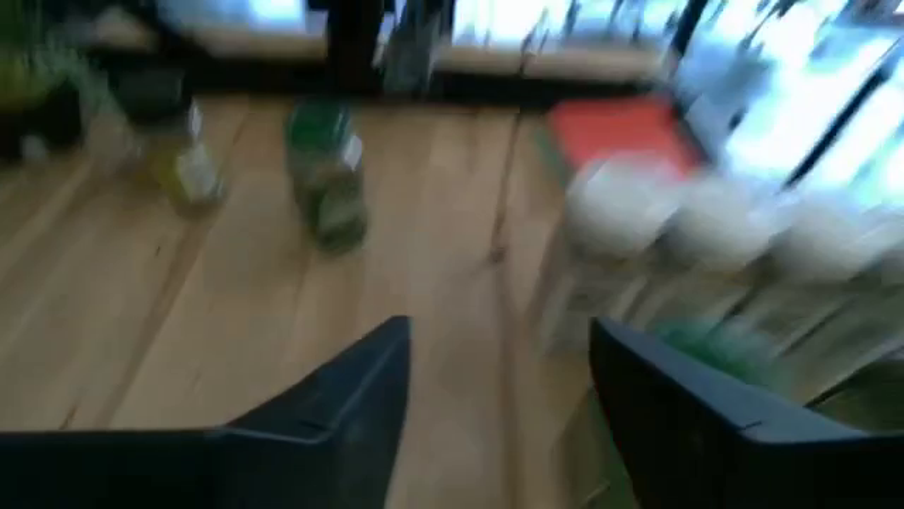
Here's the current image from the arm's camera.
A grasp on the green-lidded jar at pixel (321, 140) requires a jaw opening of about 4.6 cm.
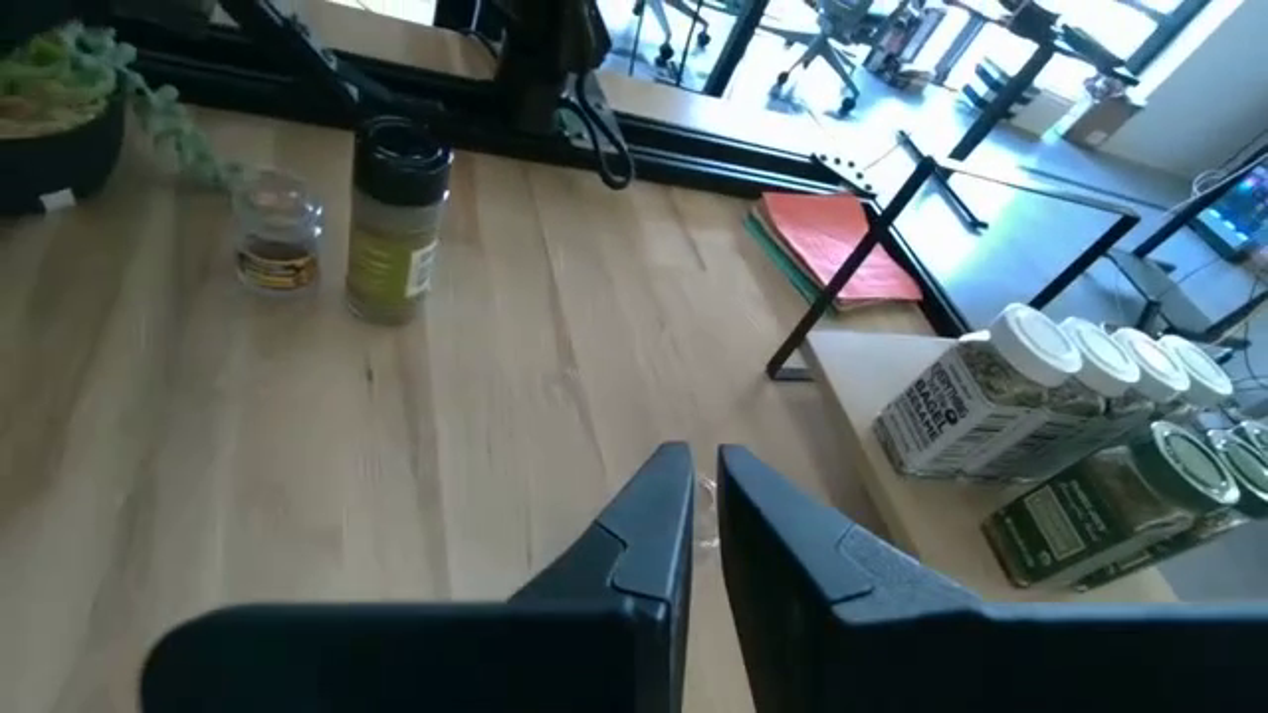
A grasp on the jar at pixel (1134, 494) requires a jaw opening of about 5.1 cm.
